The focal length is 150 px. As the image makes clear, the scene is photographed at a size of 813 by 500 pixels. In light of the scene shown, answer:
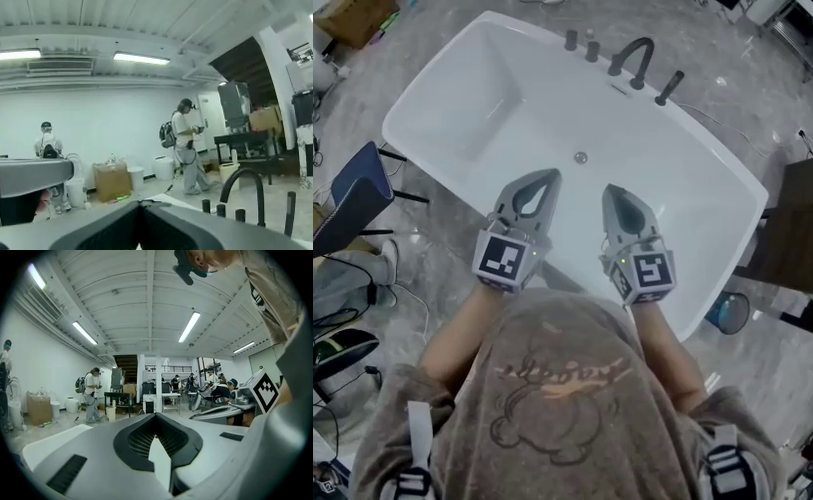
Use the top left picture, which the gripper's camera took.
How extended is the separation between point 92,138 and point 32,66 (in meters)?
1.97

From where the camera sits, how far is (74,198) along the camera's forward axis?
216.1 centimetres

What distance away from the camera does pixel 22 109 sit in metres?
2.55

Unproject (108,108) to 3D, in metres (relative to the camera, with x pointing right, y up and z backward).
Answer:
(-1.182, 0.422, -3.557)

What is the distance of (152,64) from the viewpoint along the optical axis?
143.69 inches

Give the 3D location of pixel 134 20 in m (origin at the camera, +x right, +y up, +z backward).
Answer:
(-0.322, 1.674, -2.105)

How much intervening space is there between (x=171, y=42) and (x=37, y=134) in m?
3.39

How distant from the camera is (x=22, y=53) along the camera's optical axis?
1.62 meters

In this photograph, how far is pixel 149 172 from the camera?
3827 millimetres

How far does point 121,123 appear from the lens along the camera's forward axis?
12.028 feet

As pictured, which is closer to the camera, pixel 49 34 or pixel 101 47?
pixel 49 34

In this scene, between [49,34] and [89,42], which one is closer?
[49,34]

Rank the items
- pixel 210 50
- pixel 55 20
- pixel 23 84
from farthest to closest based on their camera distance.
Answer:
pixel 210 50
pixel 23 84
pixel 55 20

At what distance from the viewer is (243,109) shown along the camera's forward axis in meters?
3.08

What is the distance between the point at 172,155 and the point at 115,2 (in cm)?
377.1

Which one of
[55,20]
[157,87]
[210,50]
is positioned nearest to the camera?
[55,20]

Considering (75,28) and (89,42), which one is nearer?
(75,28)

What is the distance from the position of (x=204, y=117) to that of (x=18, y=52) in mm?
5178

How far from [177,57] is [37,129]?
11.954ft

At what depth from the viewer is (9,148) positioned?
2.30 m

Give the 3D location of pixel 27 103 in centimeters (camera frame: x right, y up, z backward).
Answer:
(-283.8, 50.2, -261.9)

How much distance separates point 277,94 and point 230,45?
1359 mm

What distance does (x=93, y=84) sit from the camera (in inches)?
134.30
